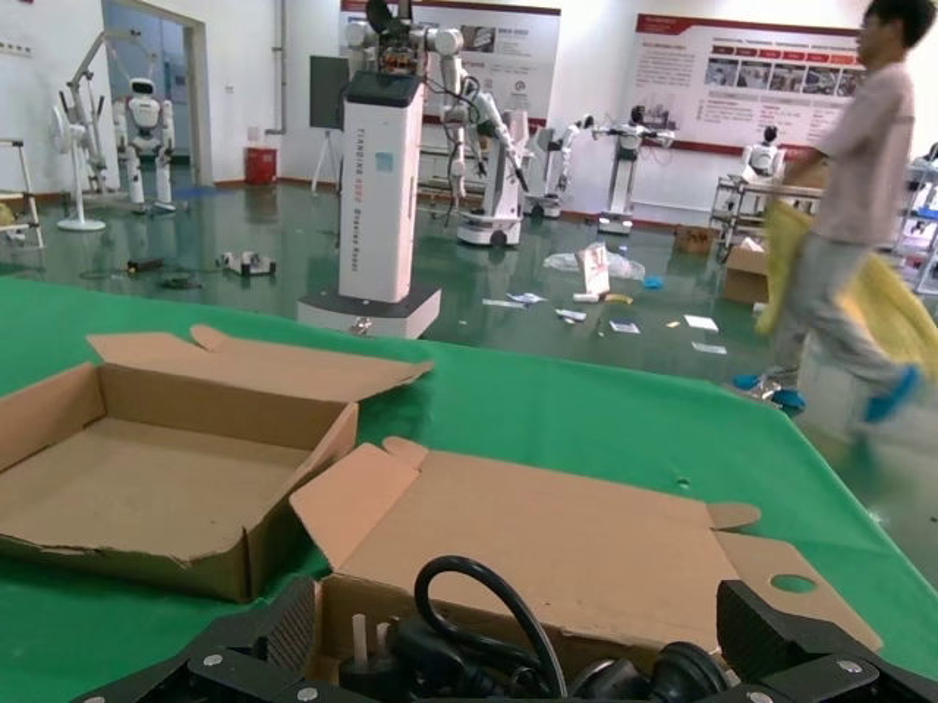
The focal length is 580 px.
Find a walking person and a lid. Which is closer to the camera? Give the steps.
Walking person: pixel (865, 192), depth ≈ 208.6 cm
Lid: pixel (586, 535), depth ≈ 37.9 cm
Comparison: 37.9 < 208.6
Answer: lid
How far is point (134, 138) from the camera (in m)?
5.335
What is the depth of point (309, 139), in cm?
719.4
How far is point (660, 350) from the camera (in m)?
3.355
